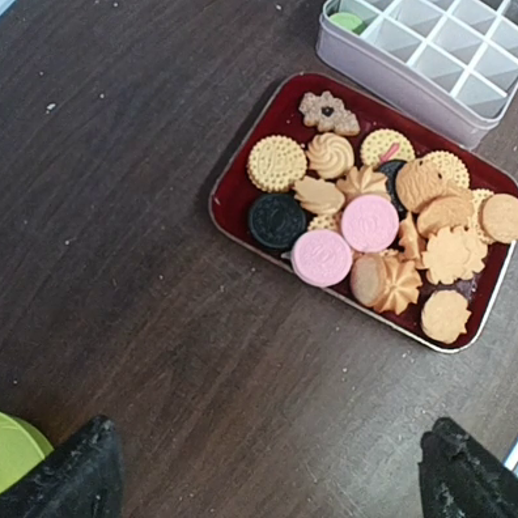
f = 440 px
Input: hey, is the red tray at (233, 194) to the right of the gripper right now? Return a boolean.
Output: False
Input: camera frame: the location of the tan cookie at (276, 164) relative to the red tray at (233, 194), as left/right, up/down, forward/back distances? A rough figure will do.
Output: 35 mm right; 24 mm up; 1 mm back
